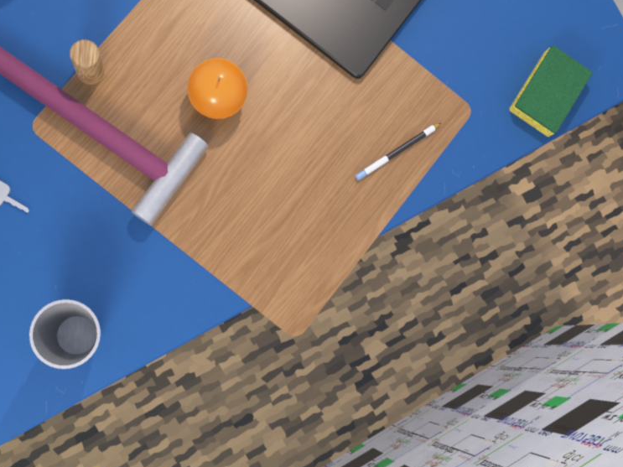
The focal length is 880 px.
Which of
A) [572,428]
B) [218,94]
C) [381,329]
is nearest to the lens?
[218,94]

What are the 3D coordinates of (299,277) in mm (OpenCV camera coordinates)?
(-13, 50, 1007)

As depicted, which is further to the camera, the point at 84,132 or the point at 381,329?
the point at 381,329

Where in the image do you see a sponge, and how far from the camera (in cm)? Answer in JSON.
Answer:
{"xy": [551, 90], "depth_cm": 105.5}

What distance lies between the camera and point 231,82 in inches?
37.87

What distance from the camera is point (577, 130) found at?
6.150 feet

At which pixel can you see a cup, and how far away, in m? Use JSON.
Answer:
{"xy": [64, 334], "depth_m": 0.958}

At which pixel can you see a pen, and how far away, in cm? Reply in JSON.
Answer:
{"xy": [397, 152], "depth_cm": 103.5}

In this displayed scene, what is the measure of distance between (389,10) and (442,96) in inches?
4.74

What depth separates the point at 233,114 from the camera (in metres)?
0.991

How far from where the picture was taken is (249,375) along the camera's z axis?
171.1cm

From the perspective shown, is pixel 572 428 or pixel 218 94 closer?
pixel 218 94

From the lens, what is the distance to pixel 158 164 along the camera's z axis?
0.974 meters

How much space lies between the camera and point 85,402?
166.0 centimetres

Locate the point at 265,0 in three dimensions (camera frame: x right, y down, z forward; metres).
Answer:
(-0.054, -0.272, 1.030)

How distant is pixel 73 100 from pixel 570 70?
583mm

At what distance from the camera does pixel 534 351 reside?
1.692 m

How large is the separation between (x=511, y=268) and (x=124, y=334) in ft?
3.429

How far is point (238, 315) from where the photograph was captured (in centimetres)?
172.2

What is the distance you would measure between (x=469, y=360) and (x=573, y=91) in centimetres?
83.6
